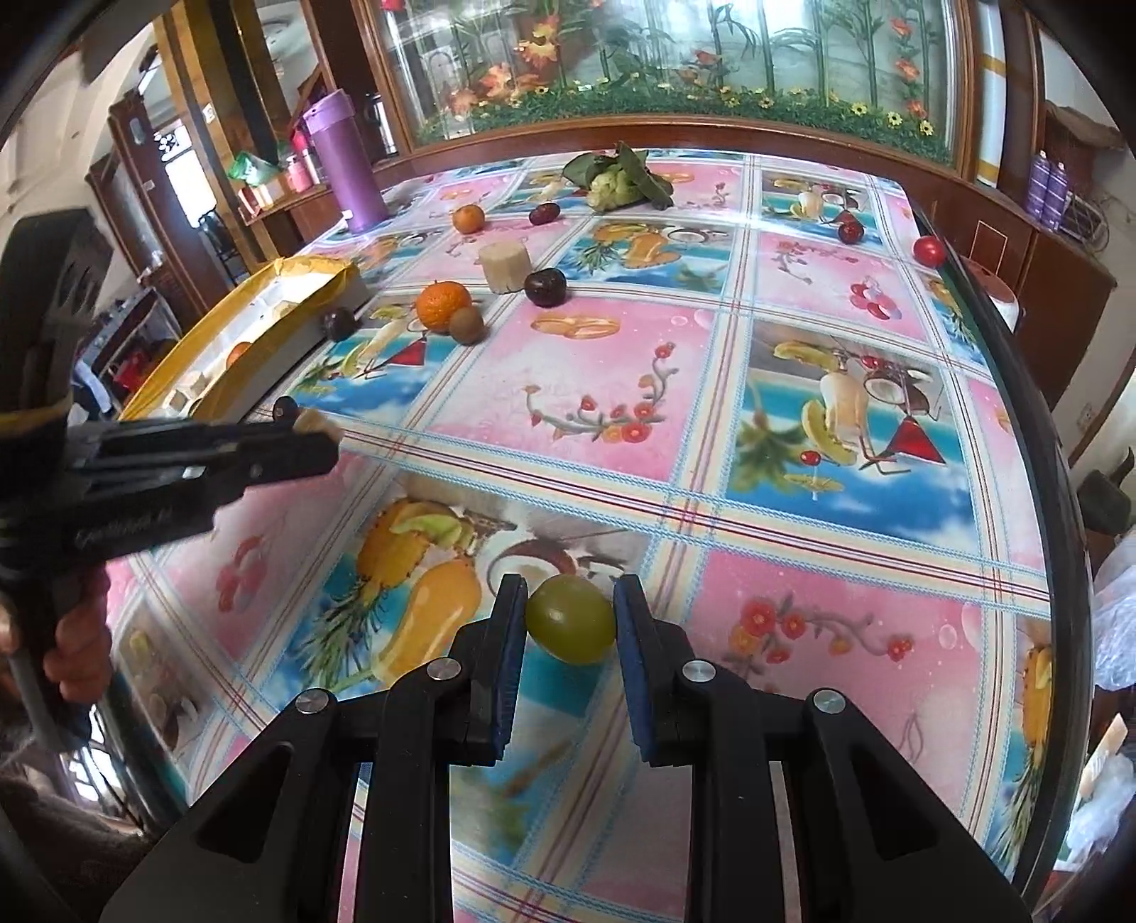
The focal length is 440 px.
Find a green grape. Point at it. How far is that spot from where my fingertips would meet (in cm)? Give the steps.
Where the fingertips would meet: at (568, 594), depth ≈ 12.9 cm
Green grape: at (569, 616), depth ≈ 11.0 cm
Forward = object depth − fingertip depth = 11.0 − 12.9 = -1.9 cm
Right of the fingertips ≈ 0.0 cm
Down from the fingertips ≈ 0.1 cm
Total distance = √(forward² + right² + down²) = √((-1.9)² + 0.0² + 0.1²) = 1.9 cm
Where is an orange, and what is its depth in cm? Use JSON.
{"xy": [439, 299], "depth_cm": 24.3}
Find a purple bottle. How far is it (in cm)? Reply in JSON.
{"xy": [345, 148], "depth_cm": 40.3}
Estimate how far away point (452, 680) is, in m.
0.074
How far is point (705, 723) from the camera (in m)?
0.066
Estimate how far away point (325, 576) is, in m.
0.168
